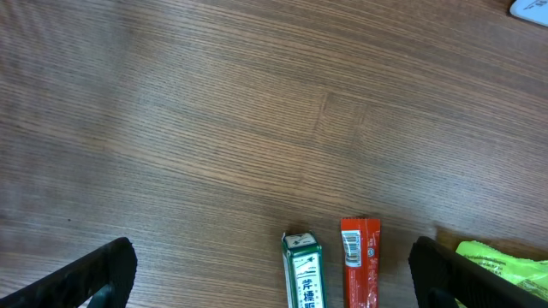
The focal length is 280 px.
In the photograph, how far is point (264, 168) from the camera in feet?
0.787

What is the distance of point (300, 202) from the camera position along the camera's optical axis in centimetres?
24.6

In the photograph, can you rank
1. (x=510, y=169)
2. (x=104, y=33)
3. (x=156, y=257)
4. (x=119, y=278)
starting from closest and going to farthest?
1. (x=119, y=278)
2. (x=104, y=33)
3. (x=156, y=257)
4. (x=510, y=169)

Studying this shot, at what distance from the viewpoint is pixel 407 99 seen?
0.247m

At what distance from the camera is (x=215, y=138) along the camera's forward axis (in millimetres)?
232

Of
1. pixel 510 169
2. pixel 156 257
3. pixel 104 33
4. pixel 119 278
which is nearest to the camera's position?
pixel 119 278

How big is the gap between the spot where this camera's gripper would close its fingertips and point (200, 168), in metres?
0.153

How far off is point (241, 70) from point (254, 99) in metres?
0.026

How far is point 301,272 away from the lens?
22.7 centimetres

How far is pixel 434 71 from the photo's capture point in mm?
246

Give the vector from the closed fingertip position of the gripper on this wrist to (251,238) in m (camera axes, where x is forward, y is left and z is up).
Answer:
(0.150, 0.020, -0.040)

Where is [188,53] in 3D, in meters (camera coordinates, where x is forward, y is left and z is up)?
(0.223, 0.069, 0.082)

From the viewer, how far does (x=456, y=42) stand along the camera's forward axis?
0.246m

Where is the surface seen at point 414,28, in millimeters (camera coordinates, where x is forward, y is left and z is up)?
(240, -122, 110)

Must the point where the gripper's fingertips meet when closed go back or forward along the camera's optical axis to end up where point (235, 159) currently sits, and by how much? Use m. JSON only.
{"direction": "forward", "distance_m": 0.141}

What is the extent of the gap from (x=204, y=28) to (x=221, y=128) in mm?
81

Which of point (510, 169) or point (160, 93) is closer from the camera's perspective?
point (160, 93)

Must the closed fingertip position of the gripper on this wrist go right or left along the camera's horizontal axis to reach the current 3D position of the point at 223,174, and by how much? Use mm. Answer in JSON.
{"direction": "left", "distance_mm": 43}

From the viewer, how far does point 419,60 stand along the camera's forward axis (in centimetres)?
24.4

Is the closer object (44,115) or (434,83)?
(44,115)

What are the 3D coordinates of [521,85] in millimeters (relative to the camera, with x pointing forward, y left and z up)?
(257, -231, 65)

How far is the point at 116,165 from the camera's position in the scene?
0.742ft

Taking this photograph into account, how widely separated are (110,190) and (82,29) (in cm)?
12.8

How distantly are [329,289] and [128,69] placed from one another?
0.259m

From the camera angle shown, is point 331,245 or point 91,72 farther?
point 331,245

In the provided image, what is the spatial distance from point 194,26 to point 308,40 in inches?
3.67

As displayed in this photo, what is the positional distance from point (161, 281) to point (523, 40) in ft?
1.286
